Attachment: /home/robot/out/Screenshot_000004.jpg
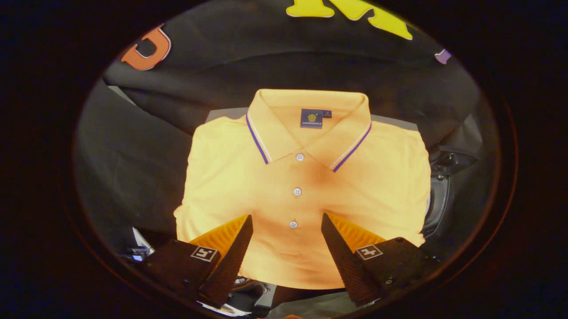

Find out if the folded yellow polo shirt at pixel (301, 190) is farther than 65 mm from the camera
yes
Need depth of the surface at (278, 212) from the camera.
I'd estimate 145 mm.
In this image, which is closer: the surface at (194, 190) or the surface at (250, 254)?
Pretty sure it's the surface at (250, 254).
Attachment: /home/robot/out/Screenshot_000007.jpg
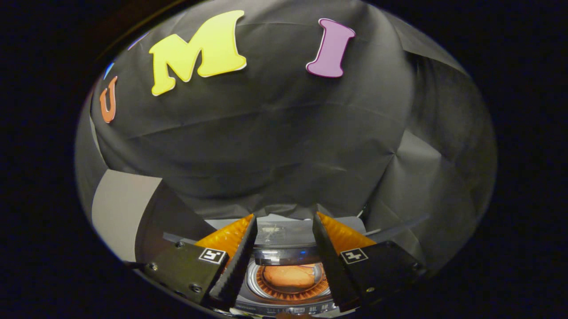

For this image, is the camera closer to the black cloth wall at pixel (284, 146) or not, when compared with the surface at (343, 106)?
no
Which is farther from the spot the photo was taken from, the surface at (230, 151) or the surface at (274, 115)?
Probably the surface at (230, 151).
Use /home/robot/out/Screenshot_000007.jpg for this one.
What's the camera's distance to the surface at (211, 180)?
Estimated at 580 mm.
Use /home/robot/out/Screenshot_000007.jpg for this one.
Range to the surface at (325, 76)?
About 335 mm from the camera.
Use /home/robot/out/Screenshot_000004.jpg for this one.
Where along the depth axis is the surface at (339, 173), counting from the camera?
Somewhere near 145 mm.
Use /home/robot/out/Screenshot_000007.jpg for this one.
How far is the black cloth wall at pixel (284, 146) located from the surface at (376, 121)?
It comes to 352 mm.
